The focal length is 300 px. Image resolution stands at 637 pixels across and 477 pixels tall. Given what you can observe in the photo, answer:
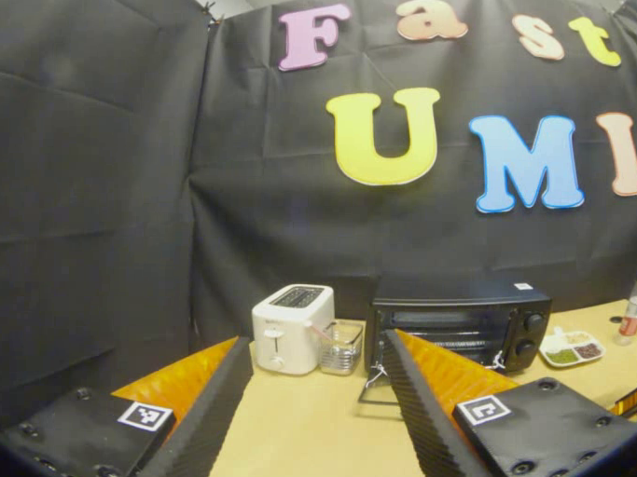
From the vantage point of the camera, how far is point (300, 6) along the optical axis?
92.4 centimetres

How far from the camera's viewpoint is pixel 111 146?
663mm

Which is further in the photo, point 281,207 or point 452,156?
point 281,207

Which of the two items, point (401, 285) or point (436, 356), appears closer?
point (436, 356)

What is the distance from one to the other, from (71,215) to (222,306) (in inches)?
25.41

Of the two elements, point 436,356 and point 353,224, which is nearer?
point 436,356

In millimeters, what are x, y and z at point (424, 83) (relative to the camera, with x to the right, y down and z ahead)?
(349, -551, 789)

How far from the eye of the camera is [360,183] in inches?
33.64

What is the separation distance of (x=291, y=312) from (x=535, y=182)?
786mm

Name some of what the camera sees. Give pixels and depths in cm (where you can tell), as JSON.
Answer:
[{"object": "small clear container", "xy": [342, 348]}, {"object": "oven", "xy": [462, 320], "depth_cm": 65.4}, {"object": "divided tray", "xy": [574, 348]}, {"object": "toaster", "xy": [292, 327], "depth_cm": 57.1}]

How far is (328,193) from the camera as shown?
2.905 ft

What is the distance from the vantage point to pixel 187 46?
35.50 inches

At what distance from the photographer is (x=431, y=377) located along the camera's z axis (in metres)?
0.103

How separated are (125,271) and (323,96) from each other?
2.892 feet

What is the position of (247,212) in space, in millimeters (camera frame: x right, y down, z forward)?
(-233, -93, 958)

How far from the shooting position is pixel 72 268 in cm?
55.8

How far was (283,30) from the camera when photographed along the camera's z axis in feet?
3.102

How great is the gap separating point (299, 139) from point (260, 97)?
269 mm
